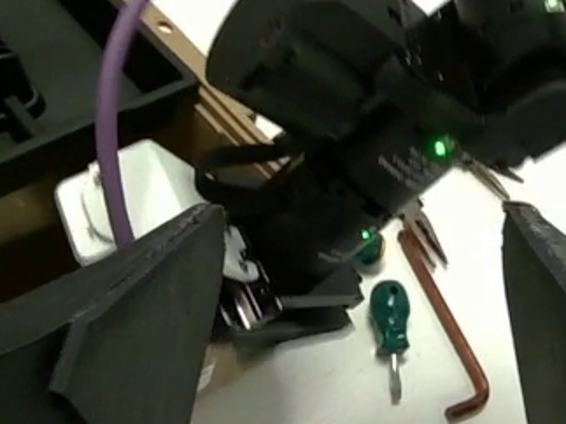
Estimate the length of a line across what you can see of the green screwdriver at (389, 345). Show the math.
Physical span: about 8.4 cm
Endpoints: (389, 281), (389, 386)
Span in pixels = 386 - 281 = 105 px
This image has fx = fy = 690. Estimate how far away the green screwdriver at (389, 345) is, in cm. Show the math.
Distance from the camera = focal length * physical span / span in pixels = 690 * 8.4 / 105 = 55.2 cm
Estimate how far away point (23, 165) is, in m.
0.408
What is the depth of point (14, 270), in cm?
52.3
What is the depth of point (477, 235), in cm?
68.8
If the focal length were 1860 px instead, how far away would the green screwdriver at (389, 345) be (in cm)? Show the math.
Distance from the camera = focal length * physical span / span in pixels = 1860 * 8.4 / 105 = 148.8 cm
